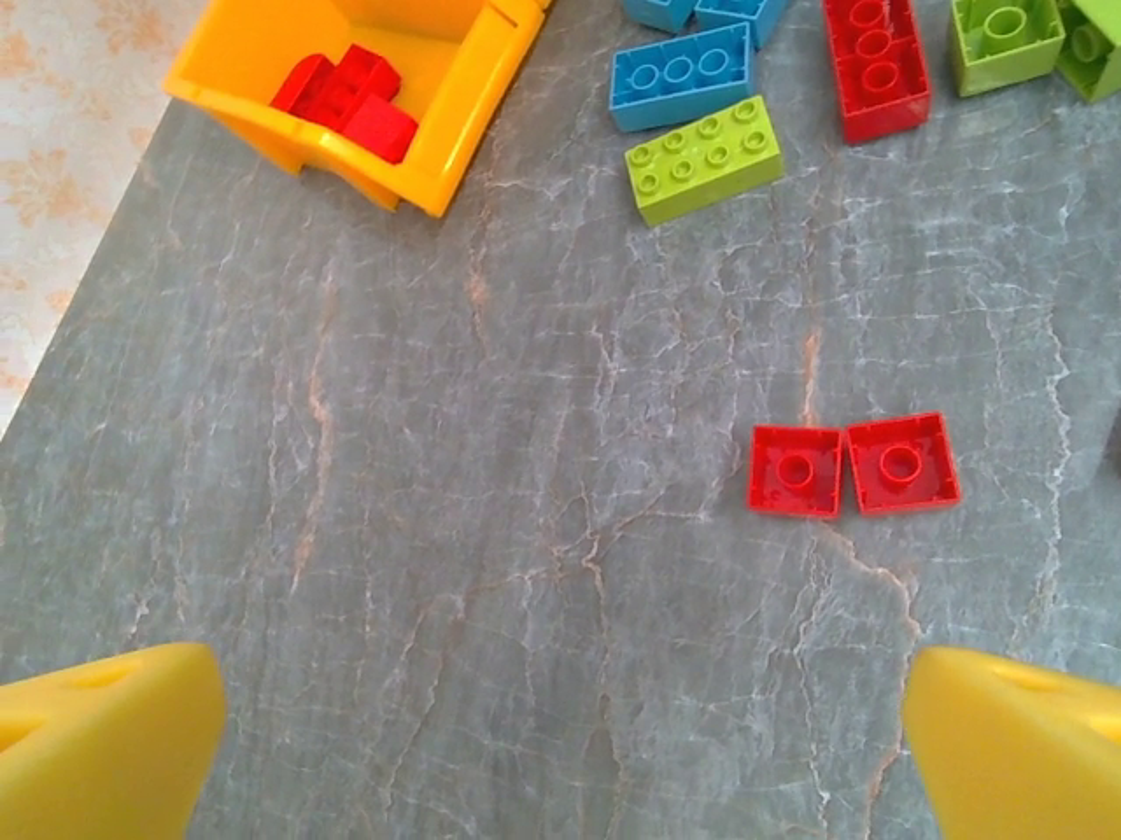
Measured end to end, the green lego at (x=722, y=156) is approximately 6.3 centimetres.
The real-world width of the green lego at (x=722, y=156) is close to 3.6 centimetres.
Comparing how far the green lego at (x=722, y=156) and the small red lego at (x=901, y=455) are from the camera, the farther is the green lego.
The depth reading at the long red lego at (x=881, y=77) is 27.9 centimetres.
